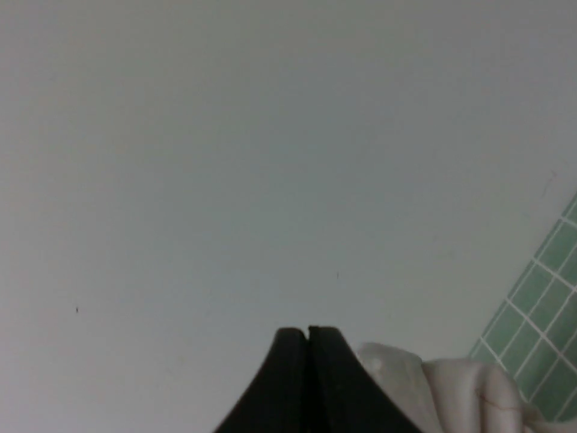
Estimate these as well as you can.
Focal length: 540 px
For this image, determine the depth of pixel (205,98). I need it in mm. -> 444 millimeters
Which object has the greater depth, pixel (454,27) or pixel (56,414)? -> pixel (56,414)
depth of pixel (80,306)
I need it in mm. -> 487 millimeters
is pixel (215,283) further away than 200 millimeters from cam -> yes
Find the depth of pixel (356,270). I need it in mm. -> 502 millimeters
